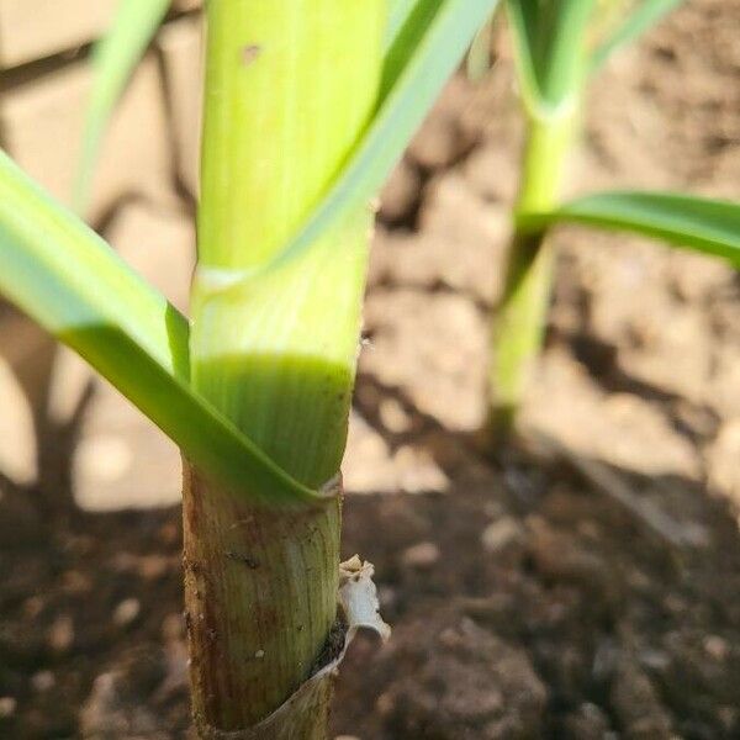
Q1. If I'm looking through this camera, how far away is the brown stem base?
A1. The brown stem base sits about 6.6 in away.

Q2. I need to know which is nearer the camera, the spot at pixel <306, 79> or the spot at pixel <231, 537>.
A2. The spot at pixel <306, 79>, I think.

Q3. If I'm looking through this camera, how far away is the dried papery flake?
A3. Depth: 6.9 in.

Q4. Does the spot at pixel <358, 597> or the spot at pixel <336, 327> sit farther from the camera?
A4. The spot at pixel <358, 597> is farther.

Q5. What distance separates the dried papery flake near <322, 678> from the brown stem base near <257, 607>?
A5. Close to 0.6 in.

